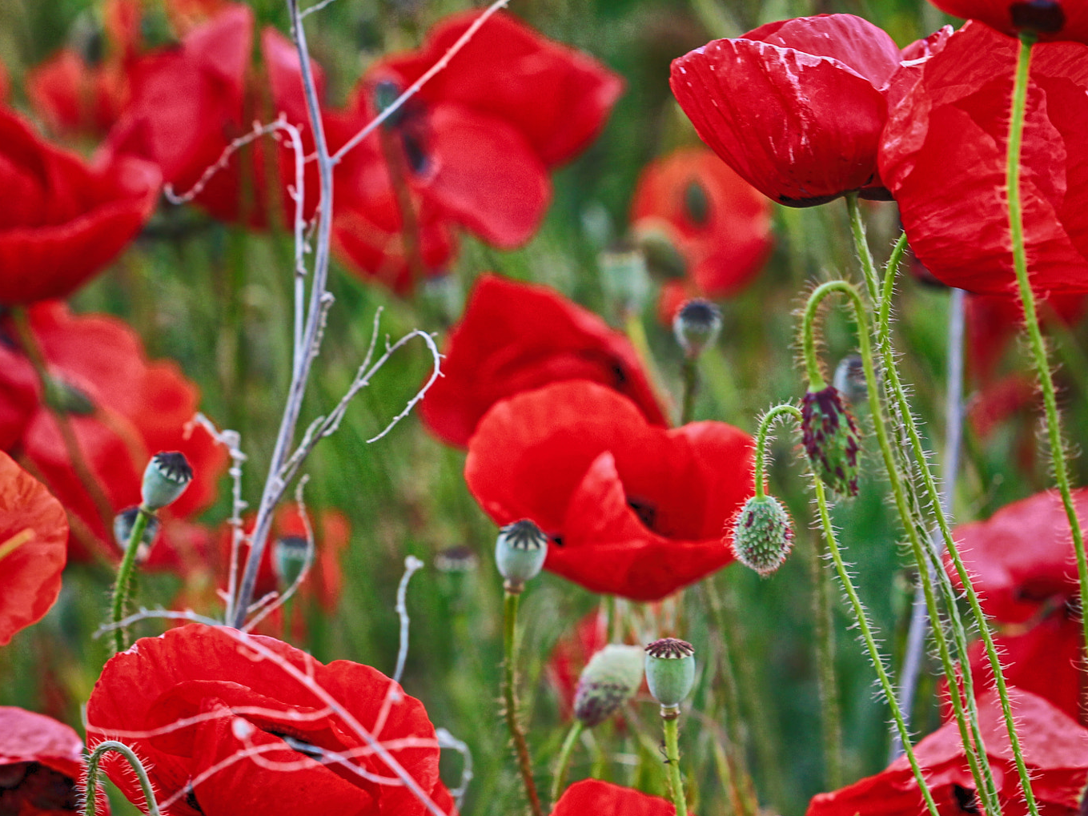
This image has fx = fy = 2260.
| the flower bud drooping at (832, 440) camera range | 16.3 inches. |
| the surface at (593, 814) ↔ the flower bud drooping at (832, 440) distance | 4.4 inches. |
| the surface at (596, 810) distance to camera | 19.1 inches. |
| the surface at (593, 814) camera distance | 19.0 inches. |
| depth to the surface at (596, 519) | 20.9 inches. |
